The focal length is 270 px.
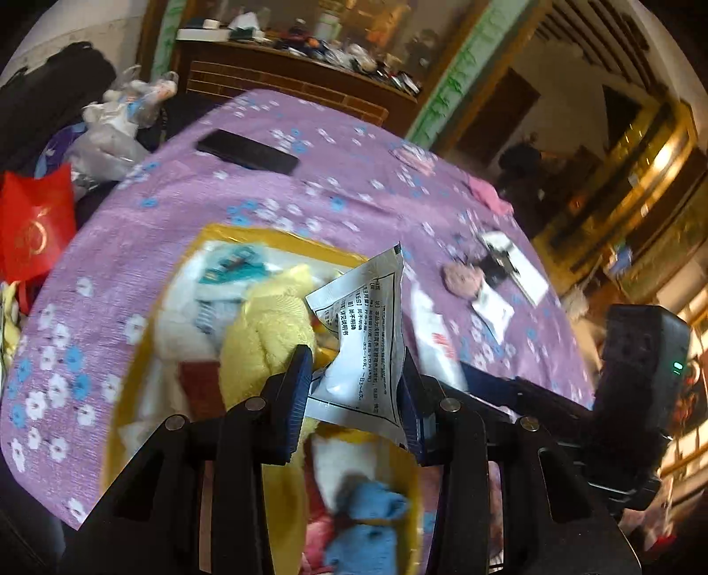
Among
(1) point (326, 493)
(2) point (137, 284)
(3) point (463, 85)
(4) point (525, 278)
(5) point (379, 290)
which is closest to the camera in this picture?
(5) point (379, 290)

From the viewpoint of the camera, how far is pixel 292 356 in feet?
0.368

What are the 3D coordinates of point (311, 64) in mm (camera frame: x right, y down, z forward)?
(-166, -946, 851)

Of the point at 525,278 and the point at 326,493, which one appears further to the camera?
the point at 525,278

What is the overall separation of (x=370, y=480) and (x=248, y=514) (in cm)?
16.8

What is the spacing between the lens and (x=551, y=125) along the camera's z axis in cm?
293.2

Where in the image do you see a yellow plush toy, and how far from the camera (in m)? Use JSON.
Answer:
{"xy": [261, 332], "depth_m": 0.118}

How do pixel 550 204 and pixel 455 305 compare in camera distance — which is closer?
pixel 455 305

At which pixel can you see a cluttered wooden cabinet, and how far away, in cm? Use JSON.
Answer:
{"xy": [301, 67], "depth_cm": 85.4}

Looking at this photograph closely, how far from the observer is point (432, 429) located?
74mm

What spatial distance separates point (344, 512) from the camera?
14.7cm

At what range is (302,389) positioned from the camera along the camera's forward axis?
9.5cm

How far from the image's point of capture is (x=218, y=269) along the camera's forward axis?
0.658 feet

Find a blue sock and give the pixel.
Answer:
(367,530)

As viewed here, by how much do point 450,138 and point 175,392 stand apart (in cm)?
150.9

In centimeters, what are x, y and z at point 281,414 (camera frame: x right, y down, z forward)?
(-2.1, 3.8, 7.6)

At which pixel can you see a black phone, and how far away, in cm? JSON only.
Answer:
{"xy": [248, 153], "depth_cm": 35.0}

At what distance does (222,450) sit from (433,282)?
339mm

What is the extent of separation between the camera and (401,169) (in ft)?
1.839

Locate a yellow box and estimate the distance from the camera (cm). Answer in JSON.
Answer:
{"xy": [142, 366], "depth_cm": 14.8}

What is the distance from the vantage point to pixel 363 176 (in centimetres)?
46.1

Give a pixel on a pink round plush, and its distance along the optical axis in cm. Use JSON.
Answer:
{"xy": [463, 279], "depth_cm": 35.2}

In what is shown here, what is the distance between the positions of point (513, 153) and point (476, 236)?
303.9 cm
